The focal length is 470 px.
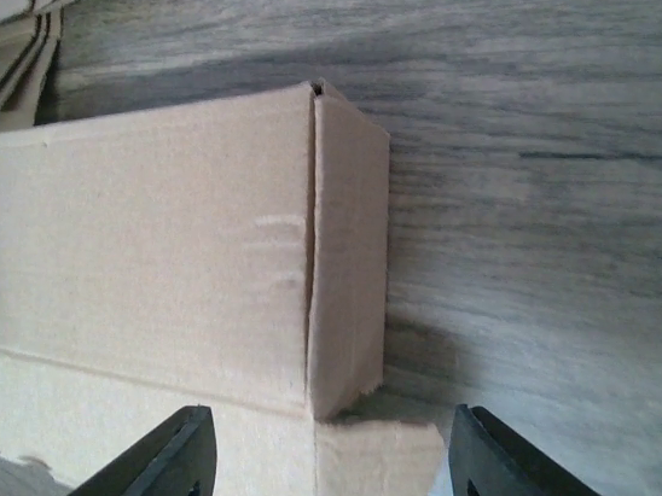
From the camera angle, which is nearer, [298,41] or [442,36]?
[442,36]

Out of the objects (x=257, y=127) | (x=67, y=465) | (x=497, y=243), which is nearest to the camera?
(x=257, y=127)

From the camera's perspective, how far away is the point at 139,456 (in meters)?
0.07

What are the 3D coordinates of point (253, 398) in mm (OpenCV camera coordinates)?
(-23, 45, 138)

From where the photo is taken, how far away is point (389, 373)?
0.17 metres

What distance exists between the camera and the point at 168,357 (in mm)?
151

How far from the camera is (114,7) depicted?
0.785 feet

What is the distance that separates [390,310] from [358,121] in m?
0.07

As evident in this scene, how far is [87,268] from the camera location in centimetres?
16.8

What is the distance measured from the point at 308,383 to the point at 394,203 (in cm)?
7.5

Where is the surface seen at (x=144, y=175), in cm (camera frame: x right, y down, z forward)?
(-6.2, -2.4, 15.6)

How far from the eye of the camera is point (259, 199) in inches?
5.33

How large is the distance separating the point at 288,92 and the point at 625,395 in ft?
0.44

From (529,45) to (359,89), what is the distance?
5.9 cm

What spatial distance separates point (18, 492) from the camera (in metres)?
0.28

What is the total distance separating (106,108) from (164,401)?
163mm

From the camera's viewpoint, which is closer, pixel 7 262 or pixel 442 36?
pixel 442 36

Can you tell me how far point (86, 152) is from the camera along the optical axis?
6.64 inches

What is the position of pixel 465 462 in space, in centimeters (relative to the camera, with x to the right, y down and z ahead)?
(2.5, 4.0, 8.6)

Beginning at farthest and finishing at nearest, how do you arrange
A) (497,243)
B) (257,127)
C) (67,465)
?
(67,465), (497,243), (257,127)

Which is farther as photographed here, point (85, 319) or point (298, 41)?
point (298, 41)

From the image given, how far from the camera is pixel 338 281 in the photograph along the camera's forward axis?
13.8 centimetres

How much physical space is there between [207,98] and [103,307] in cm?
10.3
